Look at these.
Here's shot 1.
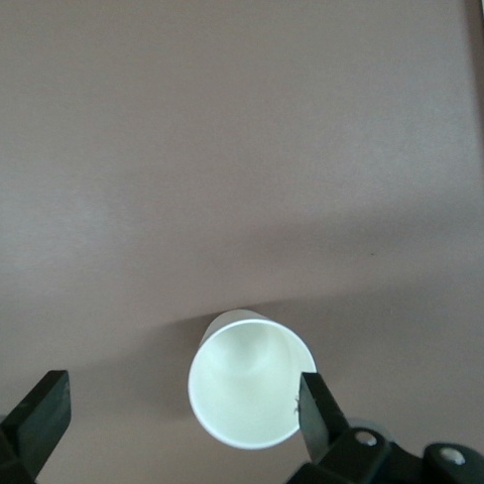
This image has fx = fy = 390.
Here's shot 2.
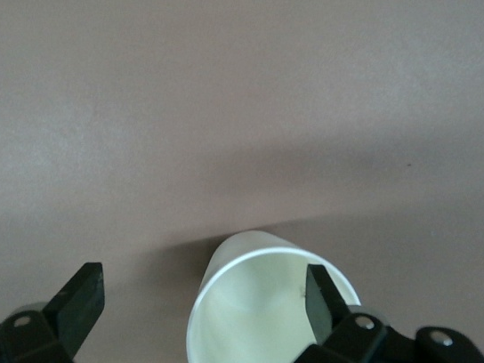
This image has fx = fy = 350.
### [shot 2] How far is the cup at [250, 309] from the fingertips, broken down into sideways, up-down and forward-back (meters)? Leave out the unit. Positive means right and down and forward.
(0.026, 0.041, 0.050)

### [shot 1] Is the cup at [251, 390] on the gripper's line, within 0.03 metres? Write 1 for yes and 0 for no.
0

